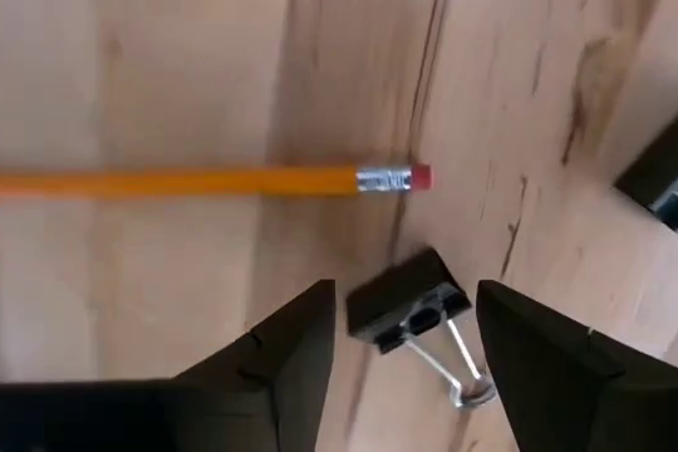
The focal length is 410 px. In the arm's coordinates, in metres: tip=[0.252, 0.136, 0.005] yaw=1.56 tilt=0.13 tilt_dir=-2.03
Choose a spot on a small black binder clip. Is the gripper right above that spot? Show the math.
Small black binder clip: pixel (406, 309)
Spot straight below the gripper: (413, 285)
Offset right in the picture ≈ -0.002 m
Offset up in the picture ≈ -0.007 m
Picture right, in the arm's axes = (cos(yaw), sin(yaw)) = (cos(1.56), sin(1.56)) = (0.011, 1.000)
Picture up, in the arm's axes = (-sin(yaw), cos(yaw)) = (-1.000, 0.011)
Move = offset right × picture right + offset up × picture up = -0.002 × (0.011, 1.000) + (-0.007) × (-1.000, 0.011) = (0.007, -0.002) m
Goal = tip + move = (0.252, 0.136) + (0.007, -0.002) = (0.259, 0.134) m
Distance to move = √(0.007² + (-0.002)²) = 0.007 m
Lined up (within 0.02 m)? 0.007 < 0.02, so yes
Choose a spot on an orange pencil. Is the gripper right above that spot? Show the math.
Orange pencil: pixel (191, 182)
Spot straight below the gripper: (413, 285)
Offset right in the picture ≈ -0.063 m
Offset up in the picture ≈ 0.027 m
Picture right, in the arm's axes = (cos(yaw), sin(yaw)) = (cos(1.56), sin(1.56)) = (0.011, 1.000)
Picture up, in the arm's axes = (-sin(yaw), cos(yaw)) = (-1.000, 0.011)
Move = offset right × picture right + offset up × picture up = -0.063 × (0.011, 1.000) + 0.027 × (-1.000, 0.011) = (-0.028, -0.063) m
Goal = tip + move = (0.252, 0.136) + (-0.028, -0.063) = (0.224, 0.073) m
Distance to move = √((-0.028)² + (-0.063)²) = 0.069 m
Lined up (within 0.02 m)? 0.069 ≥ 0.02, so no
